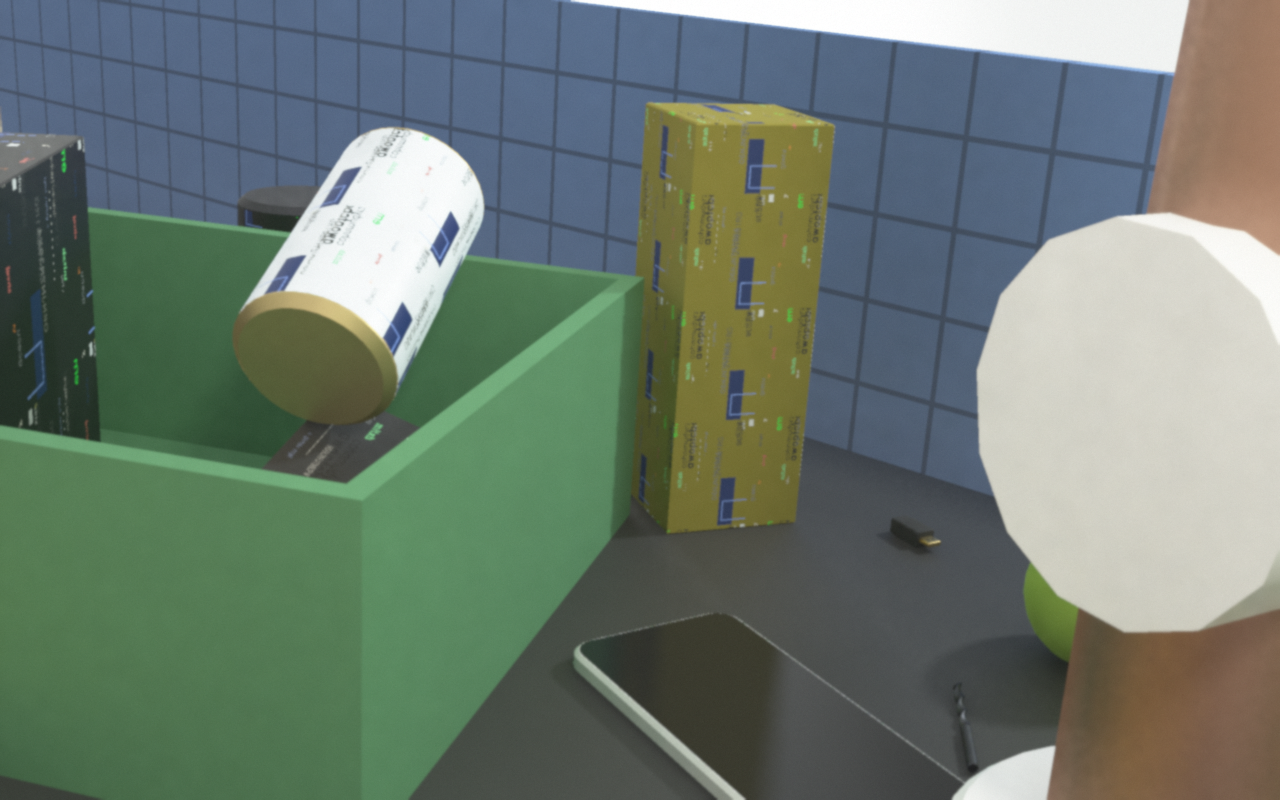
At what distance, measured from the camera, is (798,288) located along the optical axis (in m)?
0.702

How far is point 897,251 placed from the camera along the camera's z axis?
97.3 cm

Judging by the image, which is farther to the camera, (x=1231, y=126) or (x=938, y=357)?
(x=938, y=357)

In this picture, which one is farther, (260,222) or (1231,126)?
(260,222)

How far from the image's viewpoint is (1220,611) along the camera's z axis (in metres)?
0.343

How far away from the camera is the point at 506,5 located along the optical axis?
115.2 centimetres

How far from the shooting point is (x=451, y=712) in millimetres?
528

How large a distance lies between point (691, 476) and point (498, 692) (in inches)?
7.14

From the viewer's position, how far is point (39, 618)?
0.473 meters

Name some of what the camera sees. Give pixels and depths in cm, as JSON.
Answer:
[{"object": "can", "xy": [360, 278], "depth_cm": 56.4}]

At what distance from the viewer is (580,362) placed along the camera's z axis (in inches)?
24.46

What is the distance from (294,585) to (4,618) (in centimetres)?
10.7

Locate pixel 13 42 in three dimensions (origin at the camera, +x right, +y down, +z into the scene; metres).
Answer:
(-0.681, -0.389, 1.635)

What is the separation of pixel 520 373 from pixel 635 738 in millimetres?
139

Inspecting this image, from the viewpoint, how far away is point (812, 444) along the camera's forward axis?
0.855 m

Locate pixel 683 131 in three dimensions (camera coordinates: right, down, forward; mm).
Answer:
(19, -120, 673)

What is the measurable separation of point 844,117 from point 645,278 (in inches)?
12.13
